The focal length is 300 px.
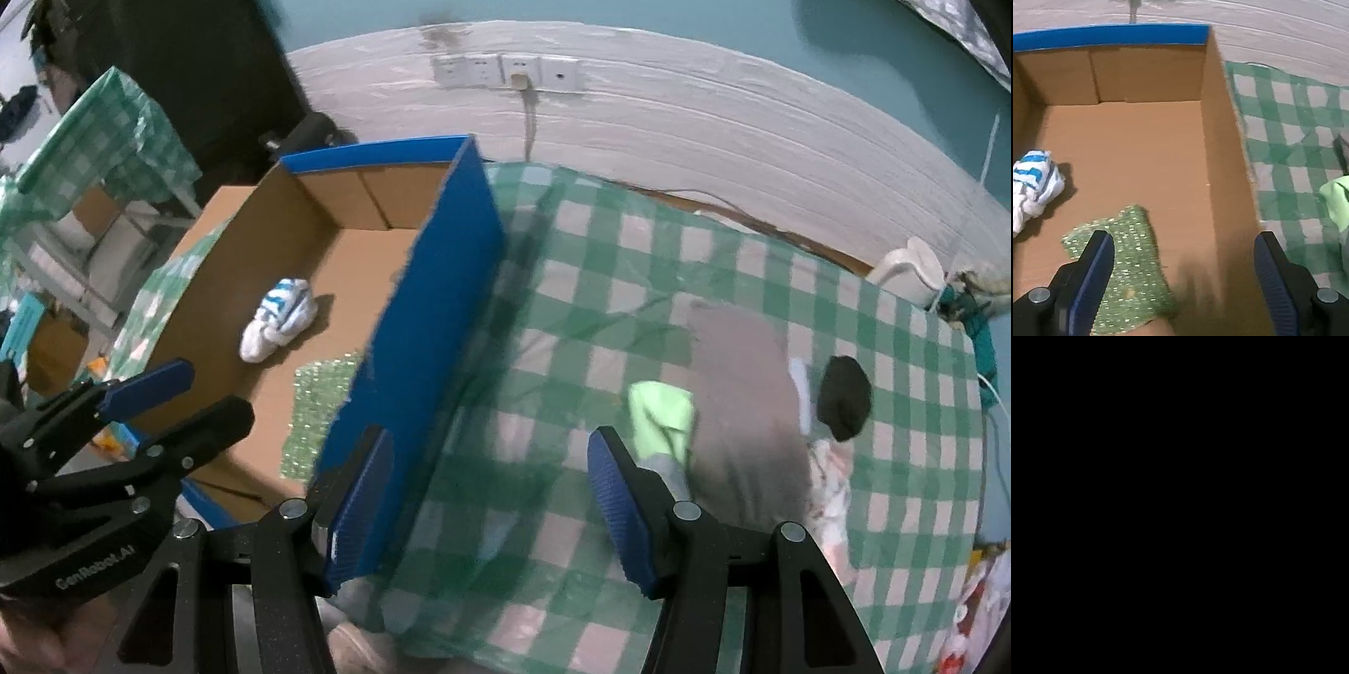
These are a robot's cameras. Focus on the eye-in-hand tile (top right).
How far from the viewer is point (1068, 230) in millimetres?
272

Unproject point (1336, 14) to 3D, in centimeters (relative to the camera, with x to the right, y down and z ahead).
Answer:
(45.7, -44.3, 71.1)

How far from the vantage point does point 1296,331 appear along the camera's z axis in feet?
0.221

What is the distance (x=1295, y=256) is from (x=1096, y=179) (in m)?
0.217

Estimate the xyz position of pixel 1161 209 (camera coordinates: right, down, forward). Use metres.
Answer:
(-0.019, 0.040, 0.292)

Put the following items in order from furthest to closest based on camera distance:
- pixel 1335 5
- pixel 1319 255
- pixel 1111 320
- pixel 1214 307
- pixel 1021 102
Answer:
pixel 1335 5 → pixel 1021 102 → pixel 1319 255 → pixel 1214 307 → pixel 1111 320

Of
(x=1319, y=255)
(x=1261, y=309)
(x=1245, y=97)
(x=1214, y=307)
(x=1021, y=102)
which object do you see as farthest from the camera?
(x=1245, y=97)

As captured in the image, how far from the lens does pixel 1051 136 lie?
32.7 centimetres

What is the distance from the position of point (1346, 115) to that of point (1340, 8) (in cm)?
52.5

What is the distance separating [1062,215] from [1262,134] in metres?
0.241

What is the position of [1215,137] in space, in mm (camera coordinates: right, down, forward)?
(32, -29, 279)

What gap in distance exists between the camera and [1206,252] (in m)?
0.271

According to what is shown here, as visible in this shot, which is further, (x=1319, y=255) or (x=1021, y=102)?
(x=1021, y=102)

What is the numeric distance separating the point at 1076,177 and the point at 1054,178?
4.0 cm

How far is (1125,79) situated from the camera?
32.8 centimetres

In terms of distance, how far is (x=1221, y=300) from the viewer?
0.246 metres

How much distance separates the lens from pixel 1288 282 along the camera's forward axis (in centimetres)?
8.4

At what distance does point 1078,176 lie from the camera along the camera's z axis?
0.303 meters

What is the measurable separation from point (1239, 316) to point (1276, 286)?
0.436ft

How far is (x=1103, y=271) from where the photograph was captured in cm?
10.0

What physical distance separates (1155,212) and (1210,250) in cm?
6.4

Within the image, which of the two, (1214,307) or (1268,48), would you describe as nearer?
(1214,307)

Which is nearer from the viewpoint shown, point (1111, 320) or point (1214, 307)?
point (1111, 320)
